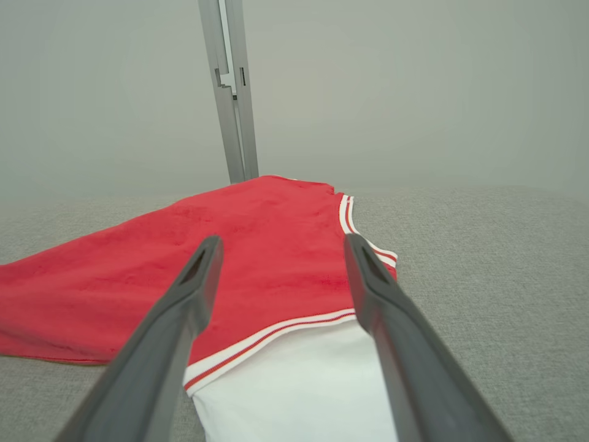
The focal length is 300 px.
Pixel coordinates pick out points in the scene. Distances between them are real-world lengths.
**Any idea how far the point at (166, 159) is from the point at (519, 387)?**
28.9 inches.

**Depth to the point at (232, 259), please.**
10.8 inches.

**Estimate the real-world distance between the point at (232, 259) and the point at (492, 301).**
8.7 inches.

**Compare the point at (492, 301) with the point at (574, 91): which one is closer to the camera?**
The point at (492, 301).

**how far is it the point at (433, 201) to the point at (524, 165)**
17.8 inches.

